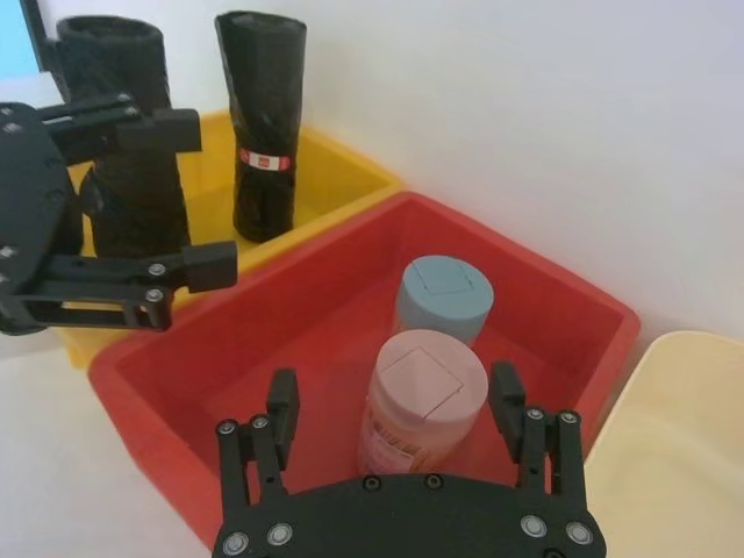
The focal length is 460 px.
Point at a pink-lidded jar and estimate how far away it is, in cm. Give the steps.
Position in the image: (423, 379)
Endpoints: (367, 395), (479, 412)
Apparent size = √((479 − 367)² + (412 − 395)²) = 113 px
Real size ≈ 4.7 cm
Depth = focal length × real size ÷ apparent size = 460 × 4.7 ÷ 113 = 19.1 cm
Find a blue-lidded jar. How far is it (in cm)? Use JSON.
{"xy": [444, 291], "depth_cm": 23.5}
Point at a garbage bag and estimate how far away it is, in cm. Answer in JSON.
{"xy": [263, 116], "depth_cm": 29.5}
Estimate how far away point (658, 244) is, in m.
0.265
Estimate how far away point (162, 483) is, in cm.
15.9
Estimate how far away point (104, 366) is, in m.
0.187
